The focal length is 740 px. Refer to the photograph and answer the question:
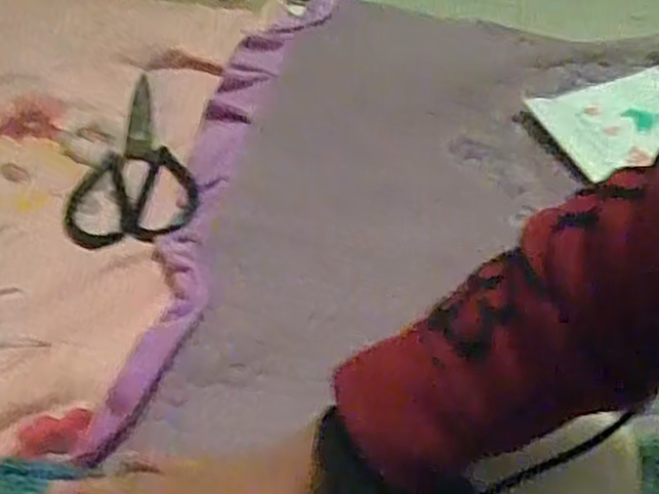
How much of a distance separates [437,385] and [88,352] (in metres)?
0.28

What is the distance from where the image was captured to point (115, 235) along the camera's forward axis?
23.58 inches

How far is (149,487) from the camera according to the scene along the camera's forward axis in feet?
1.37

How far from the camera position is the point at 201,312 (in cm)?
53.8

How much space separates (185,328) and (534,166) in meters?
0.35

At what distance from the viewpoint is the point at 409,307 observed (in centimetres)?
56.8

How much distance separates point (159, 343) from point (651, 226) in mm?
338

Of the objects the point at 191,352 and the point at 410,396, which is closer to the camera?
the point at 410,396

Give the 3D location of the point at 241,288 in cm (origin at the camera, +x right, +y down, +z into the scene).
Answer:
(-6.4, 3.0, 55.5)

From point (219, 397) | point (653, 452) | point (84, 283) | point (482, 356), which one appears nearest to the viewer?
point (482, 356)

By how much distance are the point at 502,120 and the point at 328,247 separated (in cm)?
24.2

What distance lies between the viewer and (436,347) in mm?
356

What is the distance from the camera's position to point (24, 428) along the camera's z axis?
493mm

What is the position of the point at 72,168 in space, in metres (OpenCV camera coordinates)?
(-0.215, -0.066, 0.648)

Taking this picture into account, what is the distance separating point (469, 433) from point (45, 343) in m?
0.32

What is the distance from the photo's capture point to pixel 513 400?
0.35m

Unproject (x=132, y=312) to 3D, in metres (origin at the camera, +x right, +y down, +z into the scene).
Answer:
(-0.140, 0.047, 0.548)

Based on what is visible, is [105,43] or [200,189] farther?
[105,43]

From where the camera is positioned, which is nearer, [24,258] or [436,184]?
[24,258]

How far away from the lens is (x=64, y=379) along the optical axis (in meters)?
0.51

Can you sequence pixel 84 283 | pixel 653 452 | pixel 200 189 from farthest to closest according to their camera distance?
pixel 200 189 > pixel 84 283 > pixel 653 452

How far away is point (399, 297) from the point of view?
57.4 cm

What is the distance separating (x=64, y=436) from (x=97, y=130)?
0.976ft
